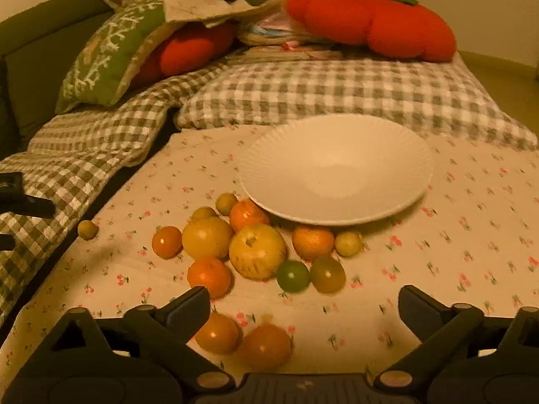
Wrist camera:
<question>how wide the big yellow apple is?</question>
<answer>I'd estimate 48 millimetres.</answer>
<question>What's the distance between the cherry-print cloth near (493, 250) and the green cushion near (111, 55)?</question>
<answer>Around 684 millimetres, point to point.</answer>
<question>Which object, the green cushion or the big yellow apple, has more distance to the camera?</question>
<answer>The green cushion sits farther back.</answer>
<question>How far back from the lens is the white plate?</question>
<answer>Roughly 370 millimetres.</answer>
